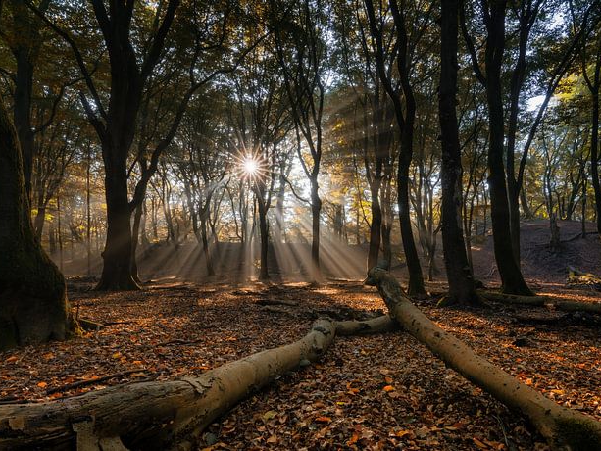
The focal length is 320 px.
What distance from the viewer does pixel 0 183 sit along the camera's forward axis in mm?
4518

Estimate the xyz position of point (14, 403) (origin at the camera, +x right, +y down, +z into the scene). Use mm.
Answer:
(-1593, 999, 1921)

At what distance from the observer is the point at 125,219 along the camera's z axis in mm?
12616

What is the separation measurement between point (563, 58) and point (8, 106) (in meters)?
29.4

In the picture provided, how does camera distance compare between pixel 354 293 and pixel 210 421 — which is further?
pixel 354 293

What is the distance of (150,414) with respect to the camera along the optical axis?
7.07 feet

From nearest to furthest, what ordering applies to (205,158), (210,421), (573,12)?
1. (210,421)
2. (573,12)
3. (205,158)

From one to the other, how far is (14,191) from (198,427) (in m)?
4.25

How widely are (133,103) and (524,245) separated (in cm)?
3121

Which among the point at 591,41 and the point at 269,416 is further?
the point at 591,41

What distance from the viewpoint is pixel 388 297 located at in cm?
635

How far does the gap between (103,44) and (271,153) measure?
35.1ft

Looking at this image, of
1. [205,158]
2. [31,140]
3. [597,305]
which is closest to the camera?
[597,305]

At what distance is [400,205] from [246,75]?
1298cm

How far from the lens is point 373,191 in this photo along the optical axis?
16.2 meters

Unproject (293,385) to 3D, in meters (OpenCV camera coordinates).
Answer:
(-0.06, 1.83, 3.66)

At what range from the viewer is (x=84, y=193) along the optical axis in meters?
33.3

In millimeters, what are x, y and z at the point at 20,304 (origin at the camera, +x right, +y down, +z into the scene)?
(-3787, 1076, 4657)

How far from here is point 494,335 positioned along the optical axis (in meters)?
5.22

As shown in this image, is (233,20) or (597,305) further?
(233,20)

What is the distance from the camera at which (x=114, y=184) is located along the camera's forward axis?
12381 mm

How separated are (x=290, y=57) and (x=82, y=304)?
13.8 m

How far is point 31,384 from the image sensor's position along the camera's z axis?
3468mm
